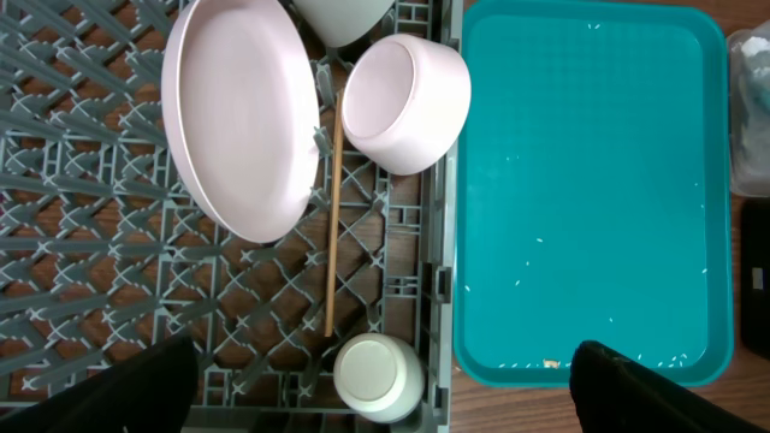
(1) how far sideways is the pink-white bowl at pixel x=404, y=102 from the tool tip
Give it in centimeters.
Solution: 1.4 centimeters to the right.
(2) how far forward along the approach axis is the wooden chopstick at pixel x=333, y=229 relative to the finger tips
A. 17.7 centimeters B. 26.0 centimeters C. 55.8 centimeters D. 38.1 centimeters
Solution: B
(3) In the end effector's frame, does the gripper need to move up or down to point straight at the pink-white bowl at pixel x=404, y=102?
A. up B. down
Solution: A
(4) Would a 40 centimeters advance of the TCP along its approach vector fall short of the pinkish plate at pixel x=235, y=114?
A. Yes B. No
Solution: B
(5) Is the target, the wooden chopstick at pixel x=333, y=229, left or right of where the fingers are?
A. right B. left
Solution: B
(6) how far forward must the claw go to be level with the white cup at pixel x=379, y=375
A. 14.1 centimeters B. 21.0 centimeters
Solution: A
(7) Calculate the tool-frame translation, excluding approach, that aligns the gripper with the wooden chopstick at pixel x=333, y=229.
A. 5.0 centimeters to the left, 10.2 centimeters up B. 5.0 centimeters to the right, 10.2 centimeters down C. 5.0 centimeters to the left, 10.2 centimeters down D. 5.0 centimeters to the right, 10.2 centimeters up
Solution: C
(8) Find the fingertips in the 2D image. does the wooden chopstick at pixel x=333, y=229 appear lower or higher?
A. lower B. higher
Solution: B
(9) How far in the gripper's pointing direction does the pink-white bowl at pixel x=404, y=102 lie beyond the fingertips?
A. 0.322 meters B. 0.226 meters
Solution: B
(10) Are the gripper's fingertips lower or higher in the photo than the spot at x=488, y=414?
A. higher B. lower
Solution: A
